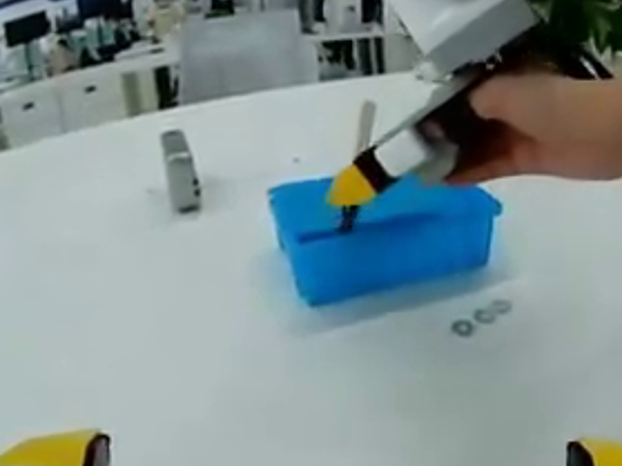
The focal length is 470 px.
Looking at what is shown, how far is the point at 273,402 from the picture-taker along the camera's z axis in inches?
10.49

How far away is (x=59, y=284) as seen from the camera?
40.7cm

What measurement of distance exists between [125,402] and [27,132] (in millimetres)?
2611

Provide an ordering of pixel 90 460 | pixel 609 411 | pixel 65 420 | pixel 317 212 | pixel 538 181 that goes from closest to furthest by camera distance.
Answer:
pixel 90 460
pixel 609 411
pixel 65 420
pixel 317 212
pixel 538 181

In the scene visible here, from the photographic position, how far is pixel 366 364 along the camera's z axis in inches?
11.33

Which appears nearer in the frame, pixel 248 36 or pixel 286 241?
pixel 286 241

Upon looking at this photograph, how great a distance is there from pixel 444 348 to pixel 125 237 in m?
0.351

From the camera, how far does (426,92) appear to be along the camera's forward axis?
97.8 centimetres

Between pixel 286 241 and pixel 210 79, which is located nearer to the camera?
pixel 286 241

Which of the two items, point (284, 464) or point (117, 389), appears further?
point (117, 389)

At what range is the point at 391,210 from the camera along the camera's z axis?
0.439m

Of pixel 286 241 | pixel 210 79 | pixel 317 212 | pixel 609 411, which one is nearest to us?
pixel 609 411

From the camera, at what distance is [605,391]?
23.1cm

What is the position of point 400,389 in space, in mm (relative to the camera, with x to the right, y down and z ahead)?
(52, 93, 266)

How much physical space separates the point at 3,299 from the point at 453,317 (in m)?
0.407

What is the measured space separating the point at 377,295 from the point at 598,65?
224 mm

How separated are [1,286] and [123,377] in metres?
0.228

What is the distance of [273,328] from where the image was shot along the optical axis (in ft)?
1.082

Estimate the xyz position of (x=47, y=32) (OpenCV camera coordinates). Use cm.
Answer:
(-285.8, -209.1, 414.5)

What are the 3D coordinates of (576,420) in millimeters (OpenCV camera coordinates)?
(146, 107, 218)

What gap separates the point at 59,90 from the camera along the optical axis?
228.7cm

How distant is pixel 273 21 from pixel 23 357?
1.635m

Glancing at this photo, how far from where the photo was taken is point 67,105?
2333mm
